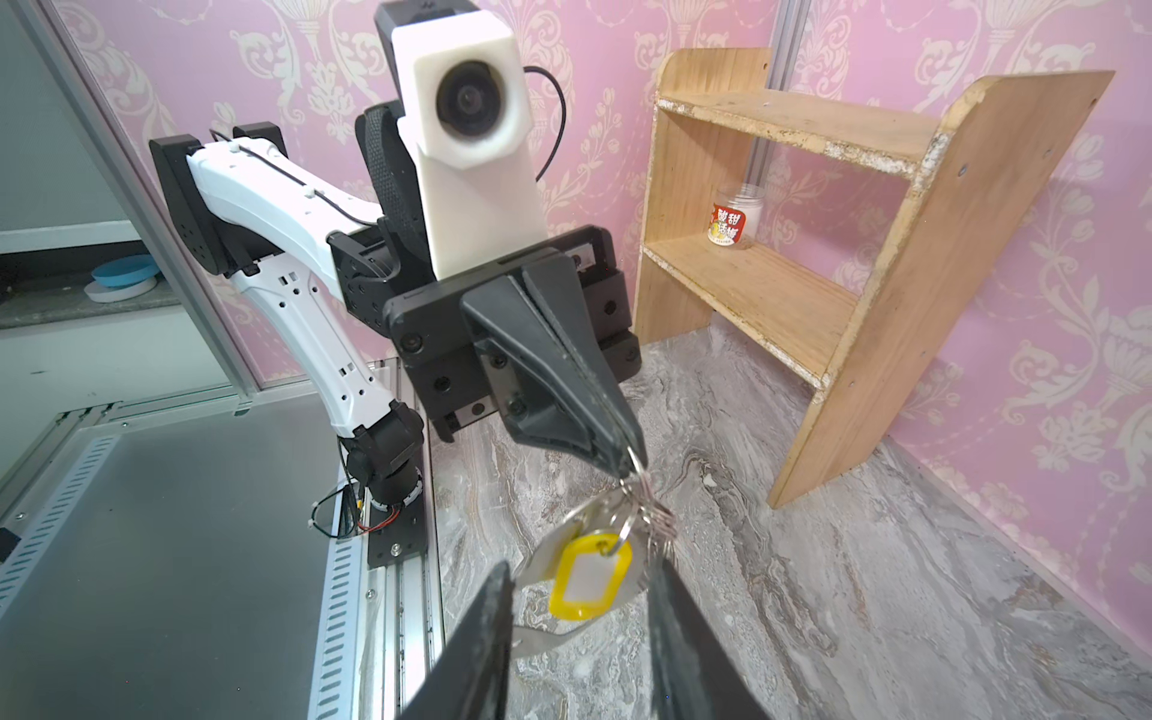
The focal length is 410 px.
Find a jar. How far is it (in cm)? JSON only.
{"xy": [738, 201], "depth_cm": 66.9}
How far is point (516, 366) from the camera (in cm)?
15.3
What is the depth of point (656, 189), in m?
0.664
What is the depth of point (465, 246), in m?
0.158
